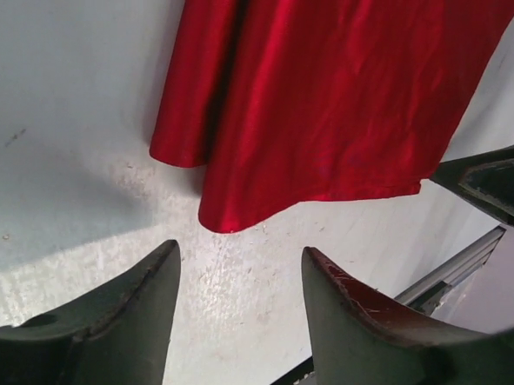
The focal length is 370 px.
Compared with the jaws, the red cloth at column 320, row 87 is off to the right.
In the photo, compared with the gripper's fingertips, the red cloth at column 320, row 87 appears higher.
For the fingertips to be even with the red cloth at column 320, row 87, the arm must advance 7.2 centimetres.
